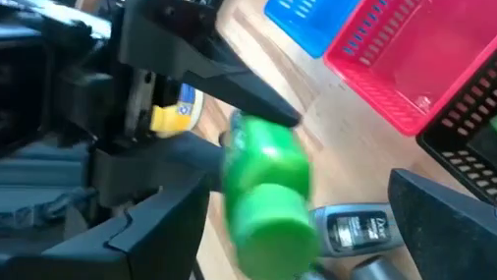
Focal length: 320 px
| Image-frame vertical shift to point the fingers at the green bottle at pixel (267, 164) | up |
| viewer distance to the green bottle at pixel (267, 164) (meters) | 0.093 |
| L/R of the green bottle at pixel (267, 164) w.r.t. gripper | left |
